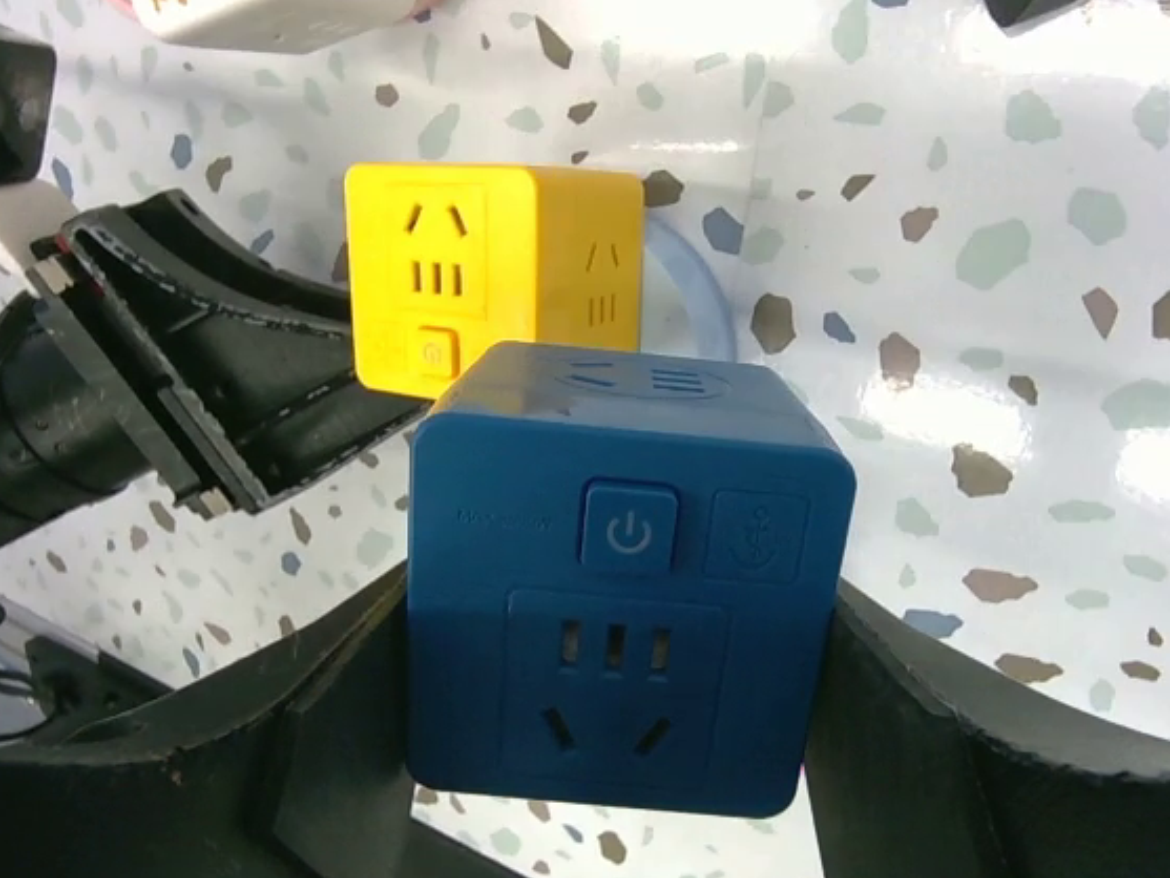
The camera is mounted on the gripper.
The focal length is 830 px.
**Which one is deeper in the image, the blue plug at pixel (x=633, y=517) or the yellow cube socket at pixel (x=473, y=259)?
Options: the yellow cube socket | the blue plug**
the yellow cube socket

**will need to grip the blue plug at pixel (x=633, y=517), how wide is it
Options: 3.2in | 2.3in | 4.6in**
2.3in

